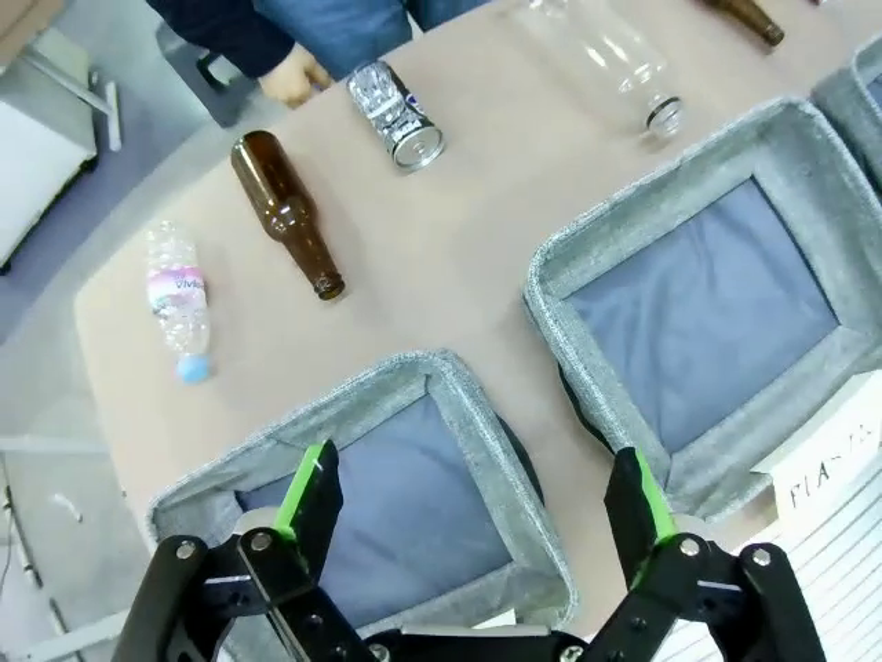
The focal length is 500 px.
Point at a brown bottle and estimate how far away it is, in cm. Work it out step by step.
Pixel: (287, 214)
Edge pixels: (264, 230), (313, 204)
Apparent size = √((313 − 264)² + (230 − 204)²) = 55 px
Actual size ≈ 5.1 cm
Depth = focal length × actual size / apparent size = 500 × 5.1 / 55 = 46.4 cm
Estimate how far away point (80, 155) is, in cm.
144.0
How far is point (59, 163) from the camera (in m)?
1.394
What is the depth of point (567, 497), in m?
0.391
